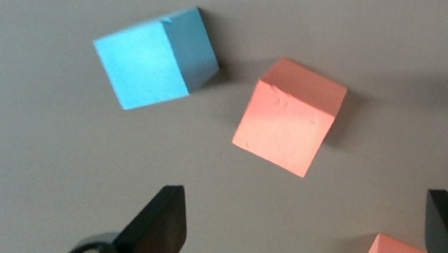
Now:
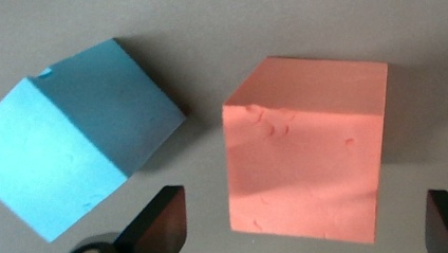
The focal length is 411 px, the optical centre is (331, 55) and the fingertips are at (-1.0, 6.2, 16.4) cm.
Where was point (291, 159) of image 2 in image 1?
[281, 119]
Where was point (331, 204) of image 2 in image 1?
[290, 150]
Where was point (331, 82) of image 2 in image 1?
[314, 87]
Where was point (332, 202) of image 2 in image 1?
[291, 149]
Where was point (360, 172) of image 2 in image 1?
[312, 140]
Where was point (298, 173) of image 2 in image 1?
[281, 127]
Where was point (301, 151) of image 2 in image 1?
[287, 118]
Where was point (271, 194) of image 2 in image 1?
[262, 132]
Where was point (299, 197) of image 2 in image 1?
[276, 140]
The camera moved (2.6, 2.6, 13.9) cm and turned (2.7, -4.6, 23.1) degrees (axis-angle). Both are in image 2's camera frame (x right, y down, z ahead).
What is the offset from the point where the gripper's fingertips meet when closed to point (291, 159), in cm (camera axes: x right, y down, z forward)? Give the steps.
Same point in image 1: (281, 119)
Lens distortion: small
Without the rotation = (281, 119) rotated by (-2.7, 4.6, -23.1) degrees = (346, 146)
Shift in x = 346 - 291 = 55 px
Pixels from centre = 346 - 331 = 15 px
Depth = (focal length × move right - pixels from centre × move ahead) / shift = (411 × 2.6 - 15 × 13.9) / 55 = (1068.6 - 208.5) / 55 = 860.1 / 55 = 15.6 cm
Right of the camera = (x - centre x) × depth / focal length = (291 - 331) × 15.6 / 411 = -1.5 cm
Down from the camera = (y - centre y) × depth / focal length = (159 - 55) × 15.6 / 411 = 3.9 cm
From the fingertips = (right, down, depth) - fingertips = (-1.5, 3.9, 15.6) - (-1.0, 6.2, 16.4) = (-0.5, -2.3, -0.8) cm
Between the fingers? no
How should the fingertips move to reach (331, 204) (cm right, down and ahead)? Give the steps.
Same point in image 1: (290, 150)
Lens distortion: small
Without the rotation = (290, 150) rotated by (-2.7, 4.6, -23.1) degrees = (367, 172)
Shift in x = 367 - 331 = 36 px
Pixels from centre = 367 - 331 = 36 px
Depth = (focal length × move right - pixels from centre × move ahead) / shift = (411 × 2.6 - 36 × 13.9) / 36 = (1068.6 - 500.4) / 36 = 568.2 / 36 = 15.8 cm
Right of the camera = (x - centre x) × depth / focal length = (331 - 331) × 15.8 / 411 = 0.0 cm
Down from the camera = (y - centre y) × depth / focal length = (204 - 55) × 15.8 / 411 = 5.7 cm
From the fingertips = (right, down, depth) - fingertips = (0.0, 5.7, 15.8) - (-1.0, 6.2, 16.4) = (1.0, -0.5, -0.6) cm
Between the fingers? yes
